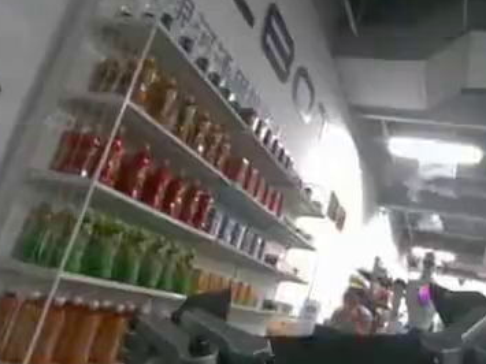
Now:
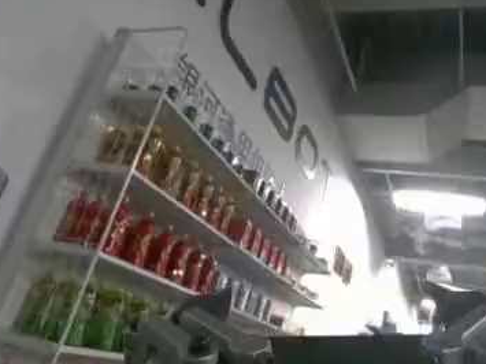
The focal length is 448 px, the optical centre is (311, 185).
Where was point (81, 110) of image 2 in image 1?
[72, 37]
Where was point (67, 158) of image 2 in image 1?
[60, 87]
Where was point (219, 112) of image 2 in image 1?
[215, 47]
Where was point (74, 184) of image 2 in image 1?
[68, 113]
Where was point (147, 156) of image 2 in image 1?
[141, 87]
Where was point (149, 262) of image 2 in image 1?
[146, 195]
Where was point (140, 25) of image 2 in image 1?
out of view
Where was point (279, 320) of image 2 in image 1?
[274, 260]
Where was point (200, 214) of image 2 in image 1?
[196, 149]
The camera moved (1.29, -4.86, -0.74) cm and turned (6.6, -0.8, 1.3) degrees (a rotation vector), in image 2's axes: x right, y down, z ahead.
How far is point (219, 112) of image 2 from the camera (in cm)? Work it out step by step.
Same point in image 1: (215, 47)
Lens distortion: small
Without the rotation = (215, 47) rotated by (-6.6, 0.8, -1.3) degrees = (222, 104)
Parallax in y = 104 − 112 = -8 px, too small to triangulate
Estimated depth ≈ 275.9 cm
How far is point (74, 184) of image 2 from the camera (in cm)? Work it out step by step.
Same point in image 1: (68, 113)
Lens distortion: small
Without the rotation = (68, 113) rotated by (-6.6, 0.8, -1.3) degrees = (78, 171)
Parallax in y = 171 − 184 = -13 px
Pixels from centre = 171 − 185 = -14 px
Depth = (focal length × move down − pixels from centre × move ahead) / parallax = (448 × (-4.86) − (-14) × (-0.74)) / (-13) = (-2177.28 − 10.36) / (-13) = -2187.64 / (-13) = 168.3 cm
